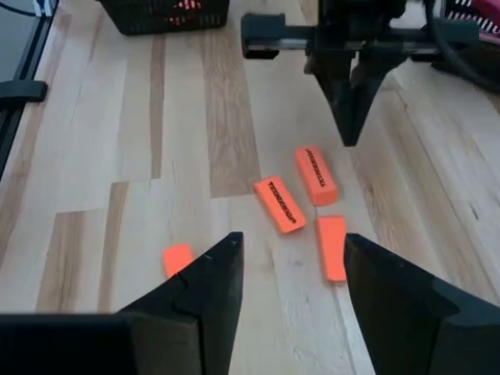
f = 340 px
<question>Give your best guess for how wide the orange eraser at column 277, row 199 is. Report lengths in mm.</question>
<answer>23</answer>
